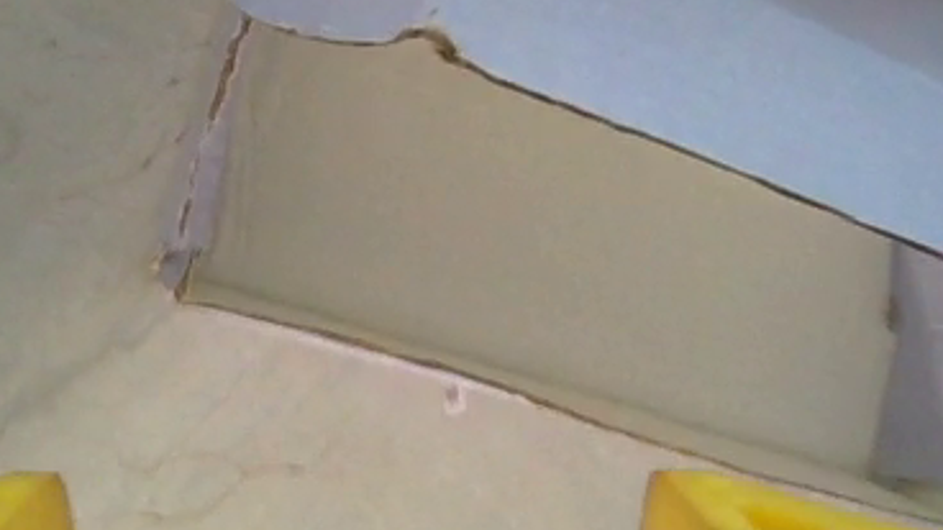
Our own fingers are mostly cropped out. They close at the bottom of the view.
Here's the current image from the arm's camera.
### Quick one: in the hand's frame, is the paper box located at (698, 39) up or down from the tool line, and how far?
The gripper's vertical error to the paper box located at (698, 39), expressed in its own frame, is 0.033 m up.

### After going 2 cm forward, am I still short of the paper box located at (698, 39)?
Yes.

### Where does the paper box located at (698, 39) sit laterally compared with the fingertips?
0.039 m right to line up with the paper box located at (698, 39).

